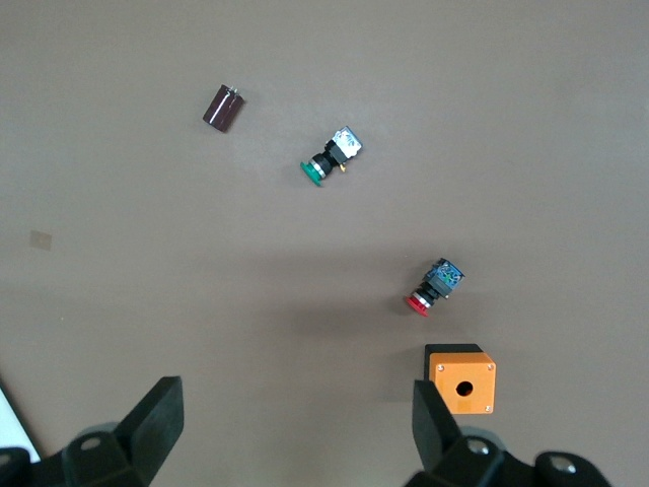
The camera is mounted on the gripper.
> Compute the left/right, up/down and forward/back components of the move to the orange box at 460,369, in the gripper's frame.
right: 0.185 m / down: 0.138 m / forward: 0.320 m
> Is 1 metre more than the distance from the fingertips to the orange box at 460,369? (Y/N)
Y
